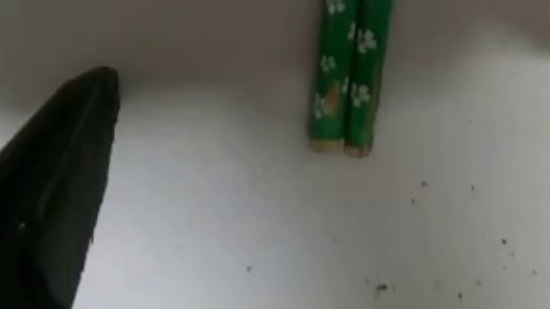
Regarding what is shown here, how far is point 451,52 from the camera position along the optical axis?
0.441 ft

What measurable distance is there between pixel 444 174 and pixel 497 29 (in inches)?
1.46

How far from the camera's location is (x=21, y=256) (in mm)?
88

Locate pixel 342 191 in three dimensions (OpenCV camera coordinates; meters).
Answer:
(0.016, 0.009, 0.149)

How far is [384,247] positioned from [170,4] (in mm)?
79

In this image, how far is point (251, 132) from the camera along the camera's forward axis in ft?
0.461

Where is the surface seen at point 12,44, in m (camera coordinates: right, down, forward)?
(-0.052, -0.022, 0.128)

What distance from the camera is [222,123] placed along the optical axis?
0.139 metres

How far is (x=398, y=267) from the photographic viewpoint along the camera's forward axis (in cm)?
16.1

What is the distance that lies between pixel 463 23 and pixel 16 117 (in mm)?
97

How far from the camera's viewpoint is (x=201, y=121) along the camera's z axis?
13.8 centimetres

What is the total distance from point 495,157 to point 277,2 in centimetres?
6.5

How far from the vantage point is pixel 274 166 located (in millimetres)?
145

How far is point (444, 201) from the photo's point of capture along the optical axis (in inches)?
6.01

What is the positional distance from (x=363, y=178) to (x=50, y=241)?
0.244 feet

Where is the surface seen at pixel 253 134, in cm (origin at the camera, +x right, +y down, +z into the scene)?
(-0.5, -0.5, 14.1)

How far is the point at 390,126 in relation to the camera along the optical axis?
0.465 feet

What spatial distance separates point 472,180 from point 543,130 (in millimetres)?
20
